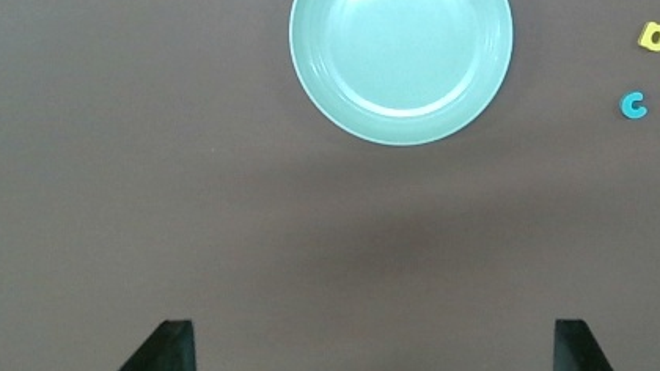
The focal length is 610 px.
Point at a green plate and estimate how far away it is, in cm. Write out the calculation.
Location: (401, 13)
Edges: (289, 33), (511, 33)
Span in the image = 511 - 289 = 222 px
Actual span ~ 19.7 cm
Distance = focal length * actual span / span in the image = 610 * 19.7 / 222 = 54.1 cm
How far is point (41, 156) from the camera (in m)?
0.579
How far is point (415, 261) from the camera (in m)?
0.595
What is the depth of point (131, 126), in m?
0.575
